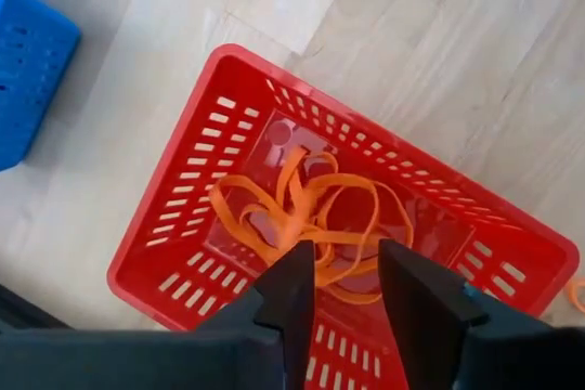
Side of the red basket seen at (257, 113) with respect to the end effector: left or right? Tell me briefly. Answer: Should be left.
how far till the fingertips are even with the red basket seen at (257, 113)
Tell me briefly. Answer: 3.2 inches along the approach axis.
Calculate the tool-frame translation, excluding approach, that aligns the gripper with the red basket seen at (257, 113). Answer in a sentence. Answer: Move 1.5 inches left and 1.4 inches up.
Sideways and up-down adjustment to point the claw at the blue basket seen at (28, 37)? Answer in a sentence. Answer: Translate 5.4 inches left and 2.8 inches up.
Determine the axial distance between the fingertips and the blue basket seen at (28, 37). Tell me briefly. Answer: 2.9 inches more.
